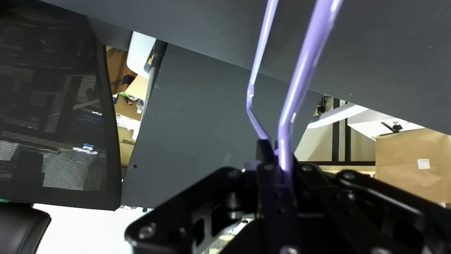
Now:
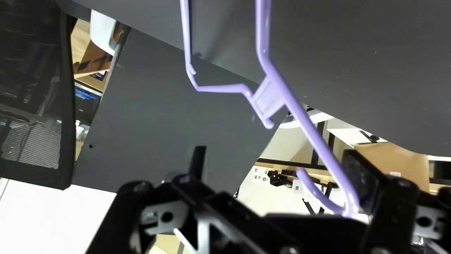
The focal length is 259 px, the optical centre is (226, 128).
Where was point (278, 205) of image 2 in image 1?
hidden
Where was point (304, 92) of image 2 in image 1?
[351, 91]
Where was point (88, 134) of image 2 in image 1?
[131, 155]
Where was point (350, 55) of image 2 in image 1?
[404, 53]
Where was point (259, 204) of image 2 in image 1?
hidden
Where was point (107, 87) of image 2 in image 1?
[146, 109]
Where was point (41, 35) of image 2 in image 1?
[81, 68]
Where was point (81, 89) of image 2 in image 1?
[92, 114]
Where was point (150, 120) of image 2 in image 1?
[187, 134]
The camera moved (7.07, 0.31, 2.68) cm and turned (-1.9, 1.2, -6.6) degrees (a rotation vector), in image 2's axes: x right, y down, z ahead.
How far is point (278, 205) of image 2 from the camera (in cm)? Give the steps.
Match in image 1: hidden, so can't triangulate
Estimated depth ≈ 215.6 cm
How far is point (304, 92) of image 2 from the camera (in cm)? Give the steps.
Match in image 1: (351, 91)
Lens distortion: small
With the camera's turn undone = (351, 91) rotated by (1.9, -1.2, 6.6) degrees = (349, 97)
Disparity in x = 349 - 304 = 45 px
Pixels from centre = 349 - 226 = 123 px
Depth = (focal length * move right - pixels from centre * move ahead) / disparity = (259 * 7.07 - 123 * 2.68) / 45 = (1831.13 - 329.64) / 45 = 1501.49 / 45 = 33.4 cm
